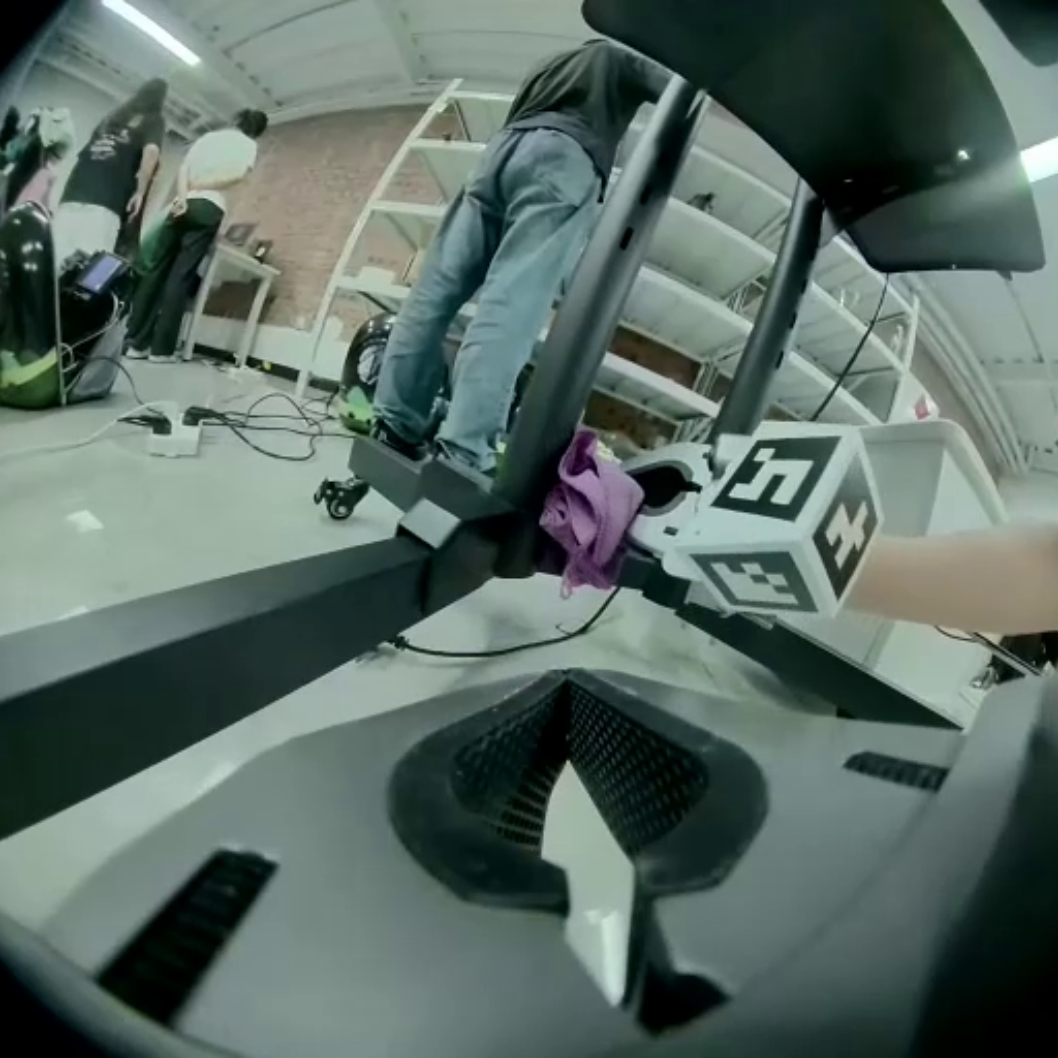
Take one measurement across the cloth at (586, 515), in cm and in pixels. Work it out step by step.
Actual size ≈ 6.7 cm
Edges: (543, 500), (629, 530)
Size in pixels = √((629 - 543)² + (530 - 500)²) = 91 px
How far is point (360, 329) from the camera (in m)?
0.818
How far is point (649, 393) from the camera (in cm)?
151.5
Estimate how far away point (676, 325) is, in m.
1.425
